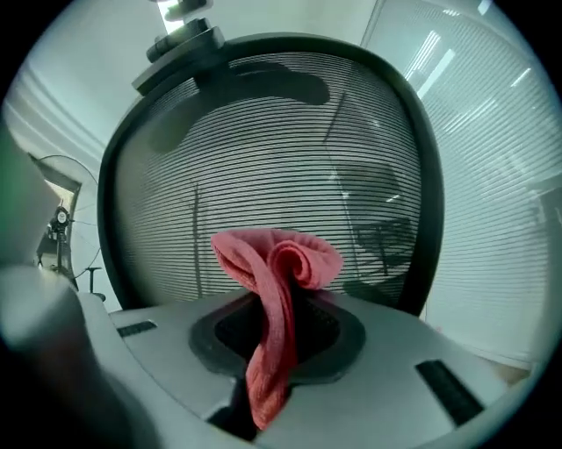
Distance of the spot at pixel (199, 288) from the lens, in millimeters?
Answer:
1403 mm.
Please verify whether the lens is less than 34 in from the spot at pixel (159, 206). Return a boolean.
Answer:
false
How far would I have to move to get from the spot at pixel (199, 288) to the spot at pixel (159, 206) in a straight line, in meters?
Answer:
Around 1.379 m, point to point.
